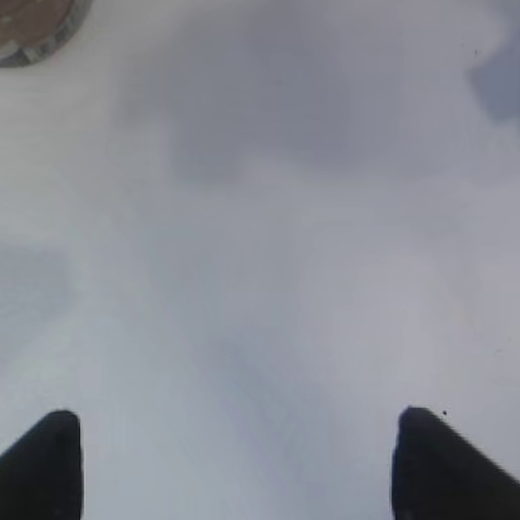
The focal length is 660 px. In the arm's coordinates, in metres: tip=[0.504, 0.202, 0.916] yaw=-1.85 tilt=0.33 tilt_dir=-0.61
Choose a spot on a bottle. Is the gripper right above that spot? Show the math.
Bottle: pixel (2, 24)
Going straight down, the gripper lands at: (194, 342)
Error right in the image ≈ -0.060 m
Error up in the image ≈ 0.104 m
Image right, in the arm's axes = (cos(yaw), sin(yaw)) = (cos(-1.85), sin(-1.85)) = (-0.276, -0.961)
Image up, in the arm's axes = (-sin(yaw), cos(yaw)) = (0.961, -0.276)
Move = error right × image right + error up × image up = -0.060 × (-0.276, -0.961) + 0.104 × (0.961, -0.276) = (0.117, 0.029) m
Target = tip + move = (0.504, 0.202) + (0.117, 0.029) = (0.621, 0.231) m
Length of the move = √(0.117² + 0.029²) = 0.121 m
Lined up (within 0.02 m)? 0.121 ≥ 0.02, so no
